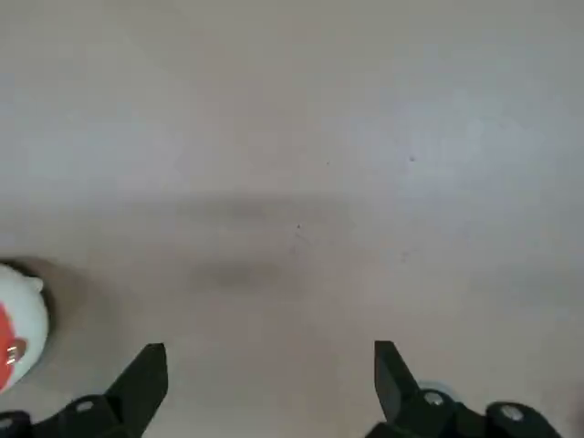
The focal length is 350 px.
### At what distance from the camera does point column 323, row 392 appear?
45.6cm

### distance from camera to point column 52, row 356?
51.1cm

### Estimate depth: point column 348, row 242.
42.7cm

